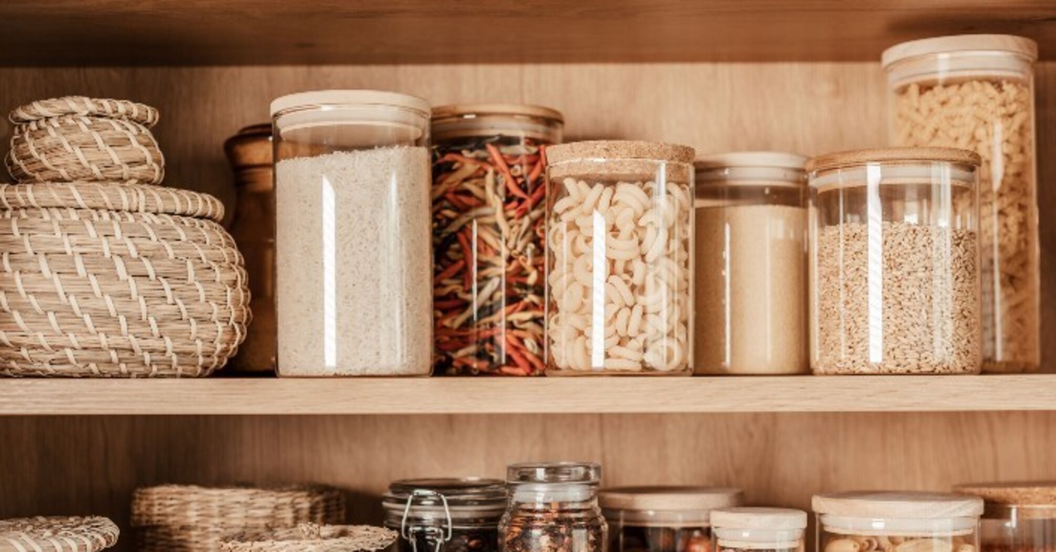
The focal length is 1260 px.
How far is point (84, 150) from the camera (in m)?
1.120
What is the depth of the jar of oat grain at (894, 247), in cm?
110.0
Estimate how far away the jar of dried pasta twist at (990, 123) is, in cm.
117.0
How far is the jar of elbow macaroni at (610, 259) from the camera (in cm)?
111.0
